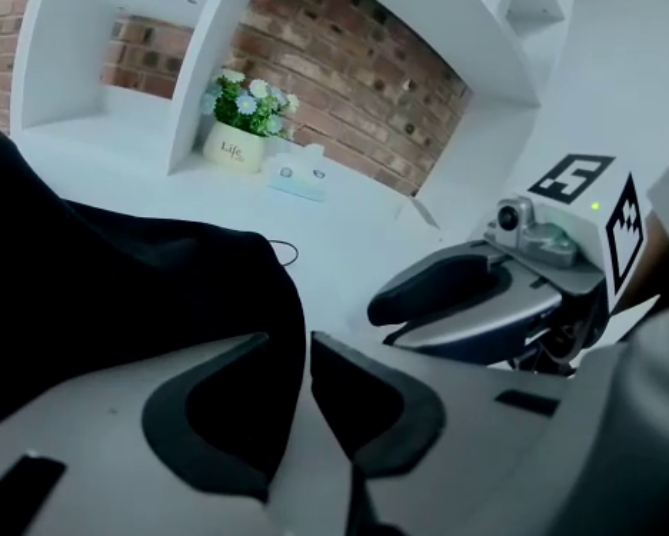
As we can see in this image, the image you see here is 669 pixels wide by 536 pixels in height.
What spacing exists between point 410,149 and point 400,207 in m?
0.208

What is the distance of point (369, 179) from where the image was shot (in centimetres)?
61.4

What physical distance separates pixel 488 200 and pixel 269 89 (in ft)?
1.989

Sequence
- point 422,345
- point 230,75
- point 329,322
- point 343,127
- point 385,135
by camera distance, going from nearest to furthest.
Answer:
point 422,345 < point 329,322 < point 230,75 < point 343,127 < point 385,135

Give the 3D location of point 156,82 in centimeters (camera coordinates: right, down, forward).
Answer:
(-40.7, -43.0, 28.0)

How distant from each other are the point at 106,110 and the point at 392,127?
0.780m

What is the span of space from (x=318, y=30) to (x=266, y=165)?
0.391 m

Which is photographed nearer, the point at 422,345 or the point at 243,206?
the point at 422,345

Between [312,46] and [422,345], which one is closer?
[422,345]

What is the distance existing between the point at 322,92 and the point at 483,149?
495mm

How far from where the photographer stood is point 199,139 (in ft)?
1.083

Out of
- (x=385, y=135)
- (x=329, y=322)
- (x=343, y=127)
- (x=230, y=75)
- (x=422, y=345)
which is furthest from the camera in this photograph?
(x=385, y=135)

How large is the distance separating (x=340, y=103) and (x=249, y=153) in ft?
1.093

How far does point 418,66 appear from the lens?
0.477 metres

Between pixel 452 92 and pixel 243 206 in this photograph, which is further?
pixel 452 92

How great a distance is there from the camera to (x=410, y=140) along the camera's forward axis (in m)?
0.647

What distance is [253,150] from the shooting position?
0.349 meters

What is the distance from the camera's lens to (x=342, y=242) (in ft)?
1.160

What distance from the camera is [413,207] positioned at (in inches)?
24.38

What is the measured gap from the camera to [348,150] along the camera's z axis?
0.597 metres

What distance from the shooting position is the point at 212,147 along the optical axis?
32.0 cm

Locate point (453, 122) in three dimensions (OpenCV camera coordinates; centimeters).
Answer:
(46.0, -50.3, 65.0)

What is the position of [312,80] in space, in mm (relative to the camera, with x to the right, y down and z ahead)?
(-38, -474, 425)
